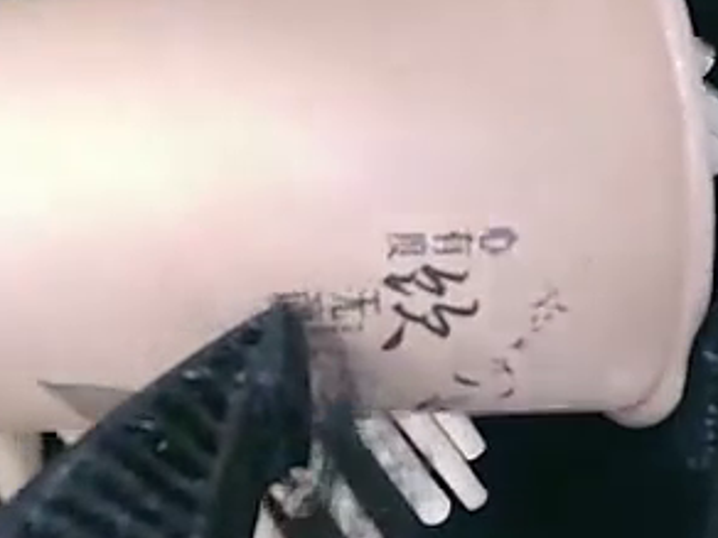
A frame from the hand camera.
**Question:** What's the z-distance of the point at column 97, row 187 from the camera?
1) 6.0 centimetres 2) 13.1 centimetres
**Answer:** 2

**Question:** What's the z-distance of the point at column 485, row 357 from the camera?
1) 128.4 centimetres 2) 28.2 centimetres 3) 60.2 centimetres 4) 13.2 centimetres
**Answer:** 4

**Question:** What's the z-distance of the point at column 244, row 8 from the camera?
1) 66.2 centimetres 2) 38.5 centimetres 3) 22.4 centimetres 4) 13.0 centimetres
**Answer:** 4

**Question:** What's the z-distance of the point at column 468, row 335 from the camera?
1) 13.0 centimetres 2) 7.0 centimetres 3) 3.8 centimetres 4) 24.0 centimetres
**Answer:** 1

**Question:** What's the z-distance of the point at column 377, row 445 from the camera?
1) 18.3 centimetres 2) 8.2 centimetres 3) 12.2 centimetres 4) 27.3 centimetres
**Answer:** 1

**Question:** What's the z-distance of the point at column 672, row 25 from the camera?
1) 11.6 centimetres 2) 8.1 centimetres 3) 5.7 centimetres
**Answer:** 1

